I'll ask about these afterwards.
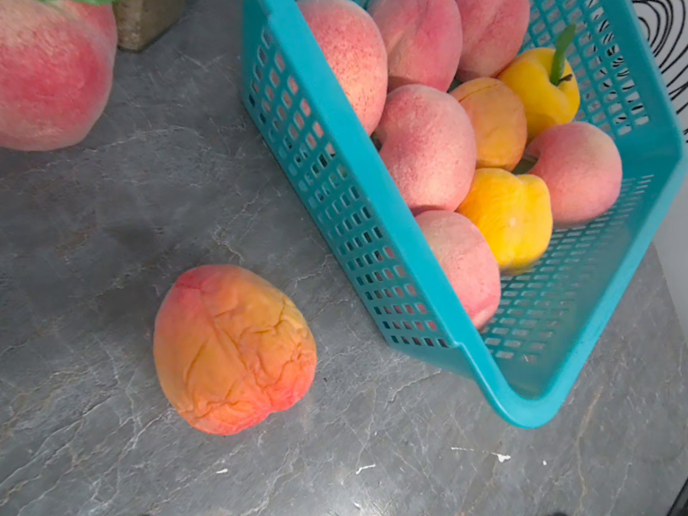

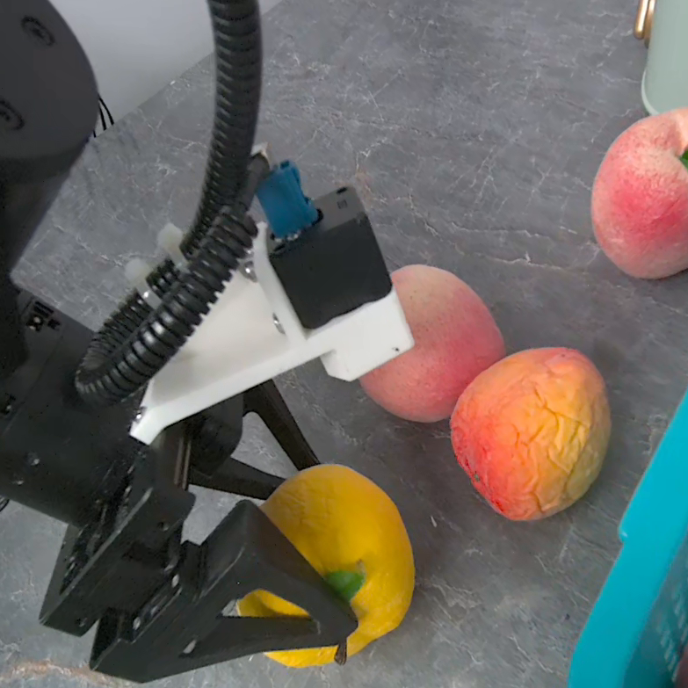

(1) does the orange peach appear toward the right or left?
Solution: right
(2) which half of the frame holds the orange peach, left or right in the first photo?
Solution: left
